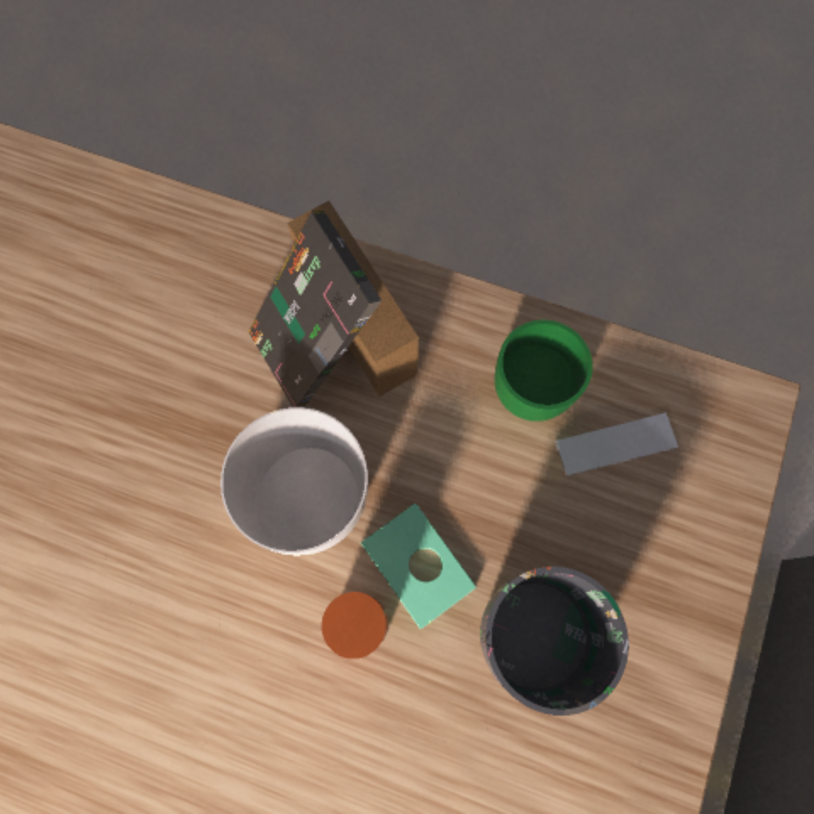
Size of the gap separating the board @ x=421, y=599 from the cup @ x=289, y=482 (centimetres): 1.2
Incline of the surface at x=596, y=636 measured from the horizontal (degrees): 85
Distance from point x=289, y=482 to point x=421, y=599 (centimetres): 12.4
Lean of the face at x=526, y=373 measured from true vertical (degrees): 90
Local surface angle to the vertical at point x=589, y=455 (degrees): 90
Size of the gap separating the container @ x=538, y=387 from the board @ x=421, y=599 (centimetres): 9.6
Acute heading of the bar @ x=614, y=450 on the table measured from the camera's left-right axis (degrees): 14
